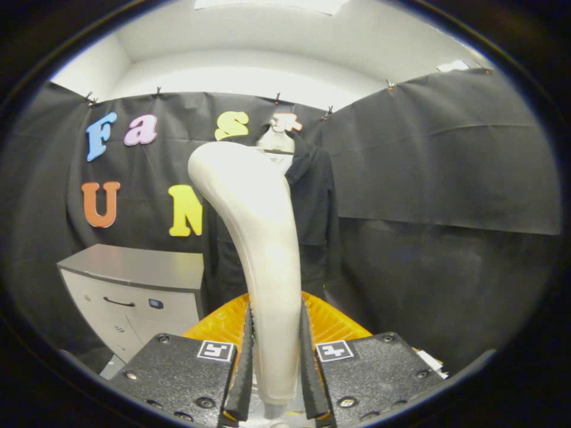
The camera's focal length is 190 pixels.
The direct distance between the surface at (404,270) and the surface at (278,288) works out to 20.7 inches.
The direct distance between the surface at (136,199) and the black cloth wall at (430,178) works out to 38.8 inches.
The direct distance between the surface at (439,193) and the surface at (388,90) works out to 17.5 inches.
The direct distance between the surface at (199,342) and the surface at (150,204) works out to 29.0 inches.
